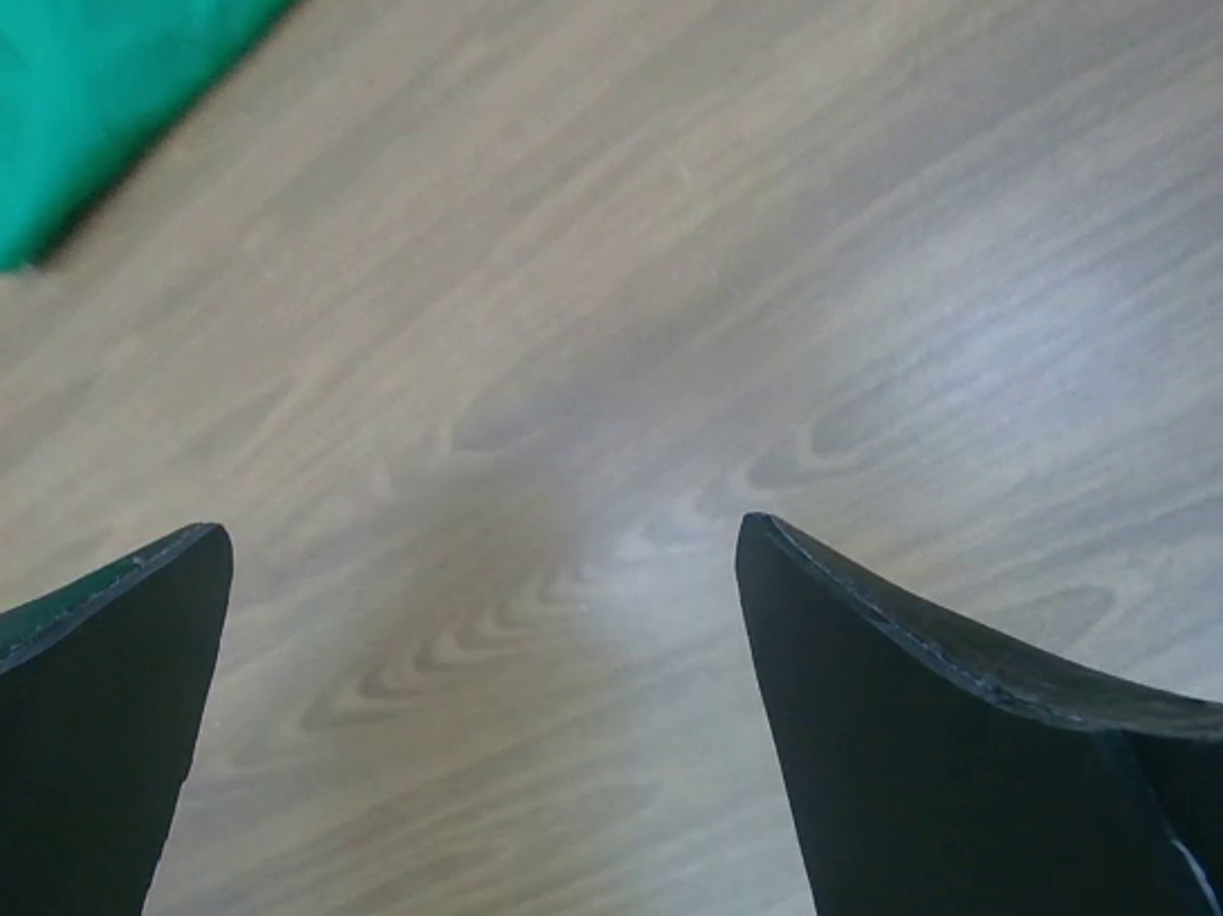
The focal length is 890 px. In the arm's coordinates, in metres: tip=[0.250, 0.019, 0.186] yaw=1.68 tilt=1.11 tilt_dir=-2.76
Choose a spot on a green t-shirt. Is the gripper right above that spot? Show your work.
Green t-shirt: pixel (93, 39)
Where the gripper would land: (740, 555)
Gap right in the image: about -0.287 m
Gap up in the image: about 0.253 m
Image right, in the arm's axes = (cos(yaw), sin(yaw)) = (cos(1.68), sin(1.68)) = (-0.109, 0.994)
Image up, in the arm's axes = (-sin(yaw), cos(yaw)) = (-0.994, -0.109)
Move = gap right * image right + gap up * image up = -0.287 * (-0.109, 0.994) + 0.253 * (-0.994, -0.109) = (-0.220, -0.313) m
Target = tip + move = (0.250, 0.019) + (-0.220, -0.313) = (0.030, -0.294) m
Length of the move = sqrt((-0.220)^2 + (-0.313)^2) = 0.383 m
Lined up (within 0.02 m)? 0.383 >= 0.02, so no
